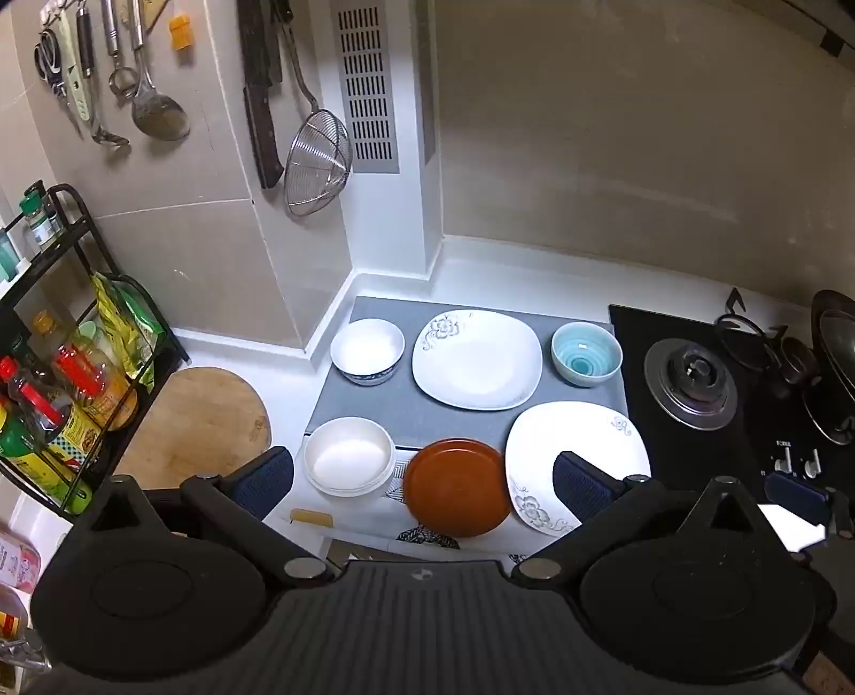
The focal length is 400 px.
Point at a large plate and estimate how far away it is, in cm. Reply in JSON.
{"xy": [473, 360], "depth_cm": 66.9}
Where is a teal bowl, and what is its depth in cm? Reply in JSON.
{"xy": [586, 353], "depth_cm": 66.3}
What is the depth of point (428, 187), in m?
0.67
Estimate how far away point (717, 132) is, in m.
0.50
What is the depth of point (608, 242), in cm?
75.5
